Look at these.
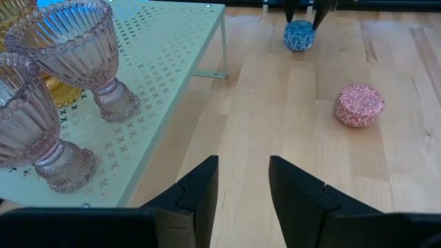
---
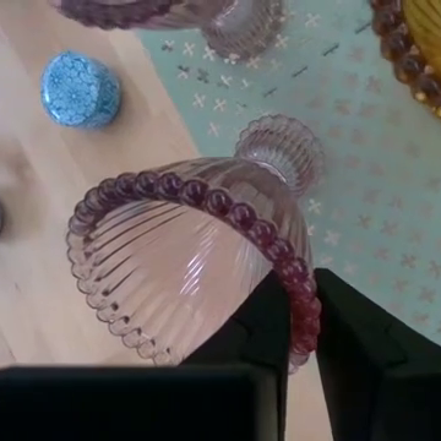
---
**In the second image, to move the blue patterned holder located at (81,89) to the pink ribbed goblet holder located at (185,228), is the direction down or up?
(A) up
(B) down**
B

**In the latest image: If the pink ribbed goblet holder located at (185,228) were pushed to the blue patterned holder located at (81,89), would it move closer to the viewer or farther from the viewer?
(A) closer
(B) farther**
B

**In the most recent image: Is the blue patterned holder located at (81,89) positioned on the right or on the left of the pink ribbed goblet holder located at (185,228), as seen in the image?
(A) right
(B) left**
B

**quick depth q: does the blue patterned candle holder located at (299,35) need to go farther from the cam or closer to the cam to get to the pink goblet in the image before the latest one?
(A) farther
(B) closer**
B

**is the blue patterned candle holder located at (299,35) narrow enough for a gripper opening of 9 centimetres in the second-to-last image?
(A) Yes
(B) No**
A

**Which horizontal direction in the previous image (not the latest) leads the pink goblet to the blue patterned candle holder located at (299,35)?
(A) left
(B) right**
B

